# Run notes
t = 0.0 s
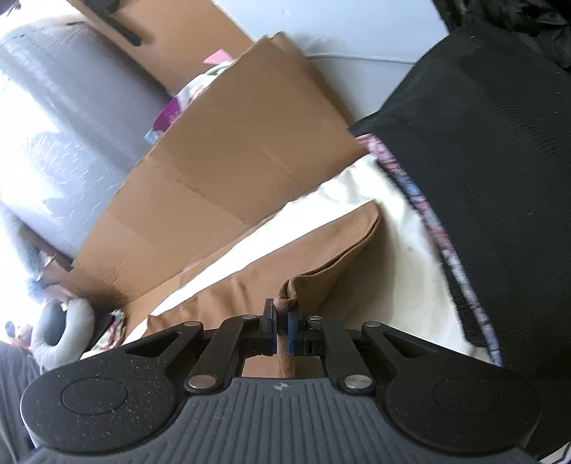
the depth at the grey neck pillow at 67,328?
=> 21.3in
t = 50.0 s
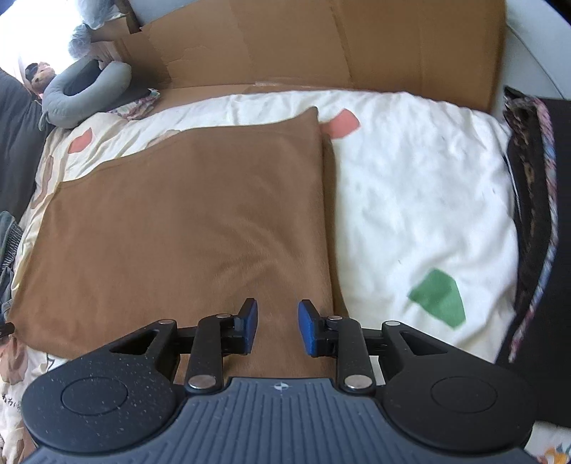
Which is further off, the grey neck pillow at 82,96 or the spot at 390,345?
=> the grey neck pillow at 82,96
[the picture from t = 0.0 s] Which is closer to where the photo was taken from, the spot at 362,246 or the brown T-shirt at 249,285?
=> the spot at 362,246
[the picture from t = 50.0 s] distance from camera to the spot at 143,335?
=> 3.1in
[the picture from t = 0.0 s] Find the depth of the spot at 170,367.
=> 2.5in
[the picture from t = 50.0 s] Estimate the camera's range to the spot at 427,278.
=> 7.6in
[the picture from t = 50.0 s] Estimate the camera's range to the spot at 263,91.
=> 18.2in
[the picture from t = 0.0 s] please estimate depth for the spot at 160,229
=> 18.9in
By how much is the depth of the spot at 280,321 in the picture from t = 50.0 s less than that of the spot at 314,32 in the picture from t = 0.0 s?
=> 1.7in
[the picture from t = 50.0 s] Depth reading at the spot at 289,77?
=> 17.3in
